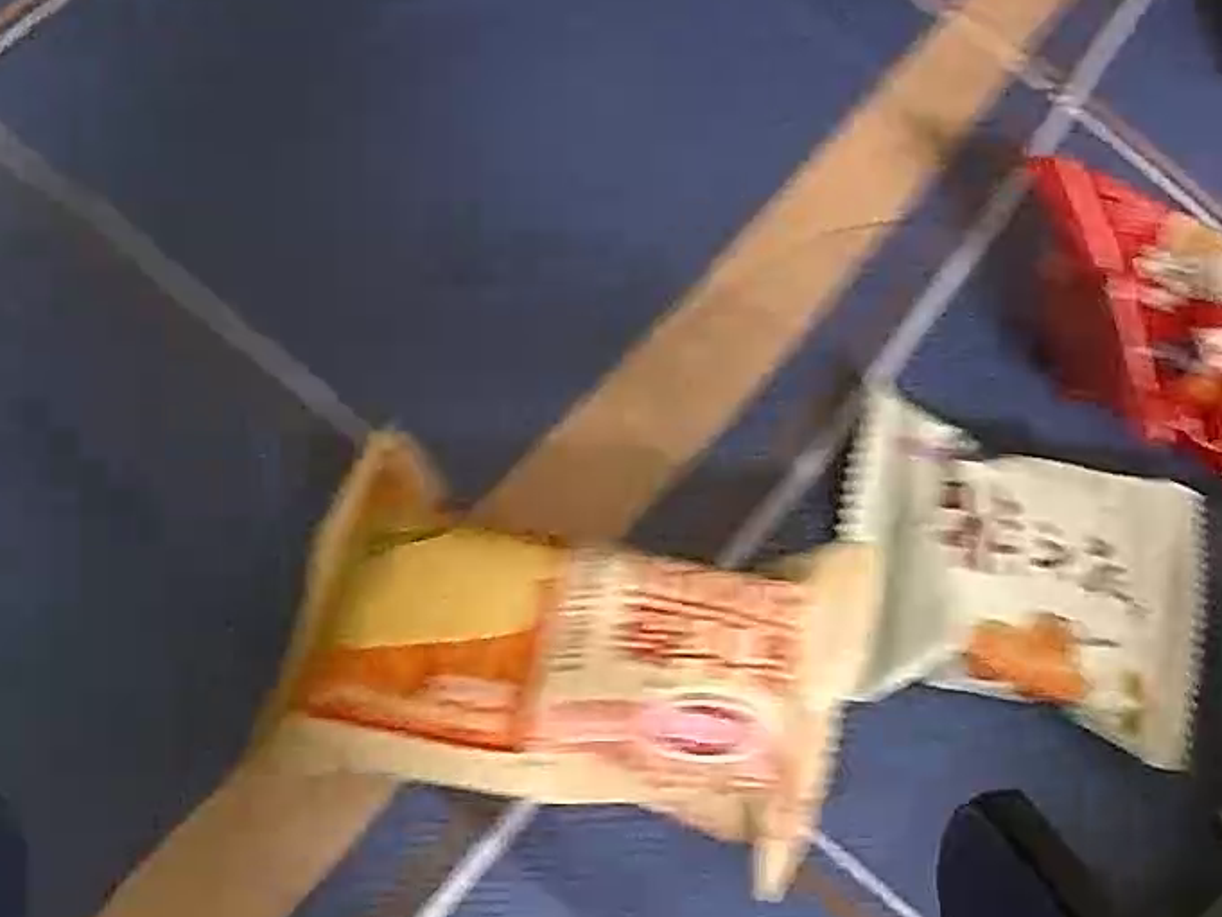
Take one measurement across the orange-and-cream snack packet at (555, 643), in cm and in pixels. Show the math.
Real size ≈ 9.5 cm
Opposite edges: (318, 573), (834, 726)
Size in pixels = √((834 - 318)² + (726 - 573)²) = 538 px
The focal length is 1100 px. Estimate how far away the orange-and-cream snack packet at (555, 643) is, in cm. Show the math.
Depth = focal length × real size / size in pixels = 1100 × 9.5 / 538 = 19.4 cm
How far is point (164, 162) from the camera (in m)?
0.25
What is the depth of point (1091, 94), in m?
0.29
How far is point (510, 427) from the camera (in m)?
0.23
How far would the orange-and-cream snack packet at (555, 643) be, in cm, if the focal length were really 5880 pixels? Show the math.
Depth = focal length × real size / size in pixels = 5880 × 9.5 / 538 = 103.8 cm
